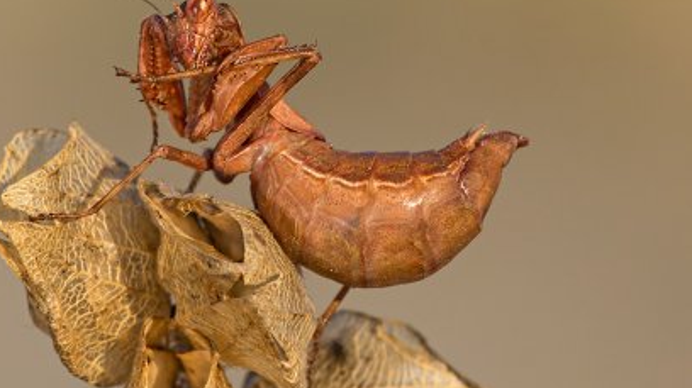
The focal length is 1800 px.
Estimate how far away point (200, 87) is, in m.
0.126
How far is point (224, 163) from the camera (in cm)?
12.5
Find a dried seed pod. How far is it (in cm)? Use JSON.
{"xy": [77, 256], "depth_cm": 10.4}
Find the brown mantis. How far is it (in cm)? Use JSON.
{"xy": [297, 156], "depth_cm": 12.2}
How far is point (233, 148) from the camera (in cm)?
12.5
